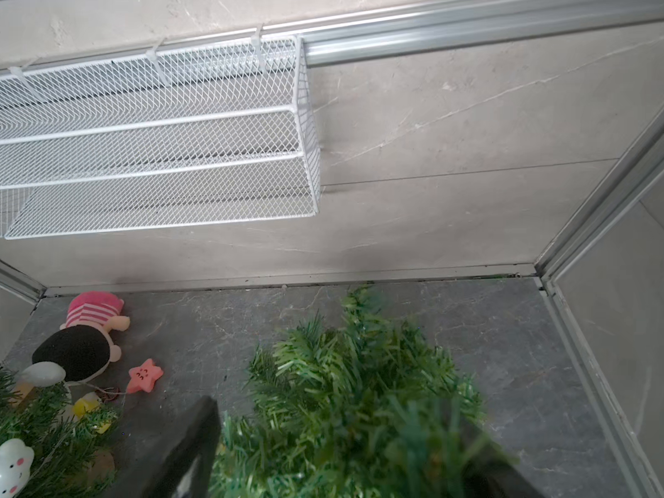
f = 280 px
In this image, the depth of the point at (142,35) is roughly 279 millimeters.
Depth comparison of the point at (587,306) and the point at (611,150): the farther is the point at (587,306).
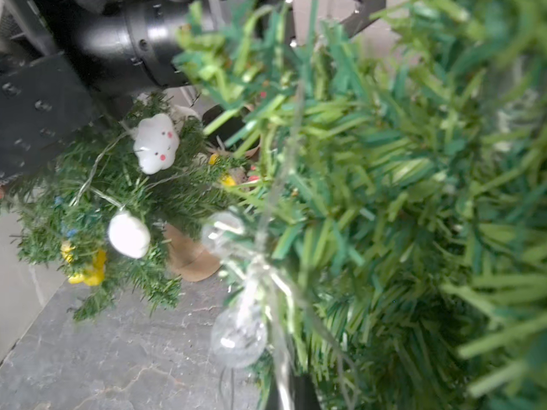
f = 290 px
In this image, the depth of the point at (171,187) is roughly 303 millimeters.
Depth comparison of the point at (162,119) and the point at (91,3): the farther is the point at (162,119).
